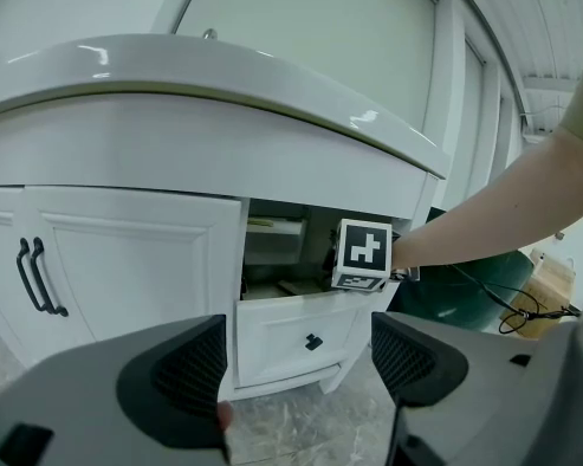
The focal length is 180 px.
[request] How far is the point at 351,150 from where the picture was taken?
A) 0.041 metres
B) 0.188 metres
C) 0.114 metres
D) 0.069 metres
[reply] B
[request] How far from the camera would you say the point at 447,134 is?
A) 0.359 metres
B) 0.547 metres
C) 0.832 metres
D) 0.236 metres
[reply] C
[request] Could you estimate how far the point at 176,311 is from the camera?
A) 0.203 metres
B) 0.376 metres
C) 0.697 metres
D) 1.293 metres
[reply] A
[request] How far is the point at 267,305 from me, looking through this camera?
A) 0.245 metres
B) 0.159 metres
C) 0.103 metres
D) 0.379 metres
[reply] A
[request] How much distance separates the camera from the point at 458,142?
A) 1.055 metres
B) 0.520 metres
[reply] A
